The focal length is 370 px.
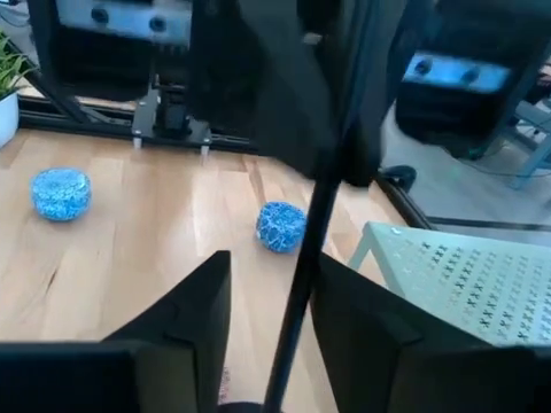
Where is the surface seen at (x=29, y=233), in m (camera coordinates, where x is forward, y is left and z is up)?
(0.373, 0.264, -0.029)

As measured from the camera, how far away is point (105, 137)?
0.558 m

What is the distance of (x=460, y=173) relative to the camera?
3048mm

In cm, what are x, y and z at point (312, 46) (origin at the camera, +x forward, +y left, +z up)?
(11.0, -1.1, 4.7)

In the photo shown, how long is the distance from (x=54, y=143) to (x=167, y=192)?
0.616 ft

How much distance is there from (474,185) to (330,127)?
126.90 inches

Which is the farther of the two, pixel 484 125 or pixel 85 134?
pixel 85 134

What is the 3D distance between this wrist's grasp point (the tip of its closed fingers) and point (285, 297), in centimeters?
31.1

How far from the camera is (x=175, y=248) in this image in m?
0.419

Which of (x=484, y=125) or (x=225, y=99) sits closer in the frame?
(x=225, y=99)

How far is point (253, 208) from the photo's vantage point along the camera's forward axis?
0.521m

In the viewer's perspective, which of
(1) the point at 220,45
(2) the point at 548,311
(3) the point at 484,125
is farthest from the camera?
(2) the point at 548,311

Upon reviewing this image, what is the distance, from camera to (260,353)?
346 millimetres

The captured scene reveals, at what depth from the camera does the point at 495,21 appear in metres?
0.146

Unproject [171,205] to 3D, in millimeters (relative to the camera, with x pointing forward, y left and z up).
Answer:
(476, 136, 1)

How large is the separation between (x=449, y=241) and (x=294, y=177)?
0.320 m

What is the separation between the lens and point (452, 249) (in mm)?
323

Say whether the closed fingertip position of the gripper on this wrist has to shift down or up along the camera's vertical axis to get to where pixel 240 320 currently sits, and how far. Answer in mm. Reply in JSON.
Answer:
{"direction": "down", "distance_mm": 95}

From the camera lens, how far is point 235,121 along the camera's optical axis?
134 mm

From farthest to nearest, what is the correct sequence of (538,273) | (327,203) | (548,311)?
(538,273) → (548,311) → (327,203)

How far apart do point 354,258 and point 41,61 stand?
0.281 m

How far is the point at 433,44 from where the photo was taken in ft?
0.479

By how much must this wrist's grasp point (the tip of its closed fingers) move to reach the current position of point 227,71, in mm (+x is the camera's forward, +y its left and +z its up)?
(23, 17, 66)

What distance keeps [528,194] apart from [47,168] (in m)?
3.439

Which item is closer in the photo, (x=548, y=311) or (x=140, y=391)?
(x=140, y=391)

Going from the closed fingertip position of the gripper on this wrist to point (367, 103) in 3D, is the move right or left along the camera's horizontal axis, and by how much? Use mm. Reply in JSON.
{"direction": "right", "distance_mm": 22}
